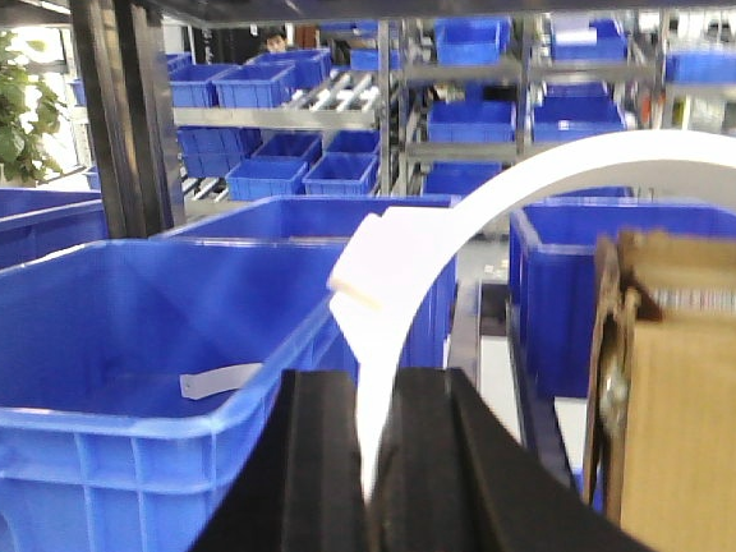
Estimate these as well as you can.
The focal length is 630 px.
From the camera's viewpoint, the closer of the spot at (464,119) and the spot at (377,451) is the spot at (377,451).
The Euclidean distance from the spot at (464,119) to the spot at (500,183) measures two thousand four hundred forty-four millimetres.
Measured from the camera, the spot at (33,405) is five hundred seventy-three millimetres away.
The picture puts the spot at (31,229) at a depth of eight hundred forty-eight millimetres.
Of the two, the spot at (247,321) and the spot at (500,183), the farther is the spot at (247,321).
The spot at (116,139) is at a depth of eight hundred thirty-eight millimetres.
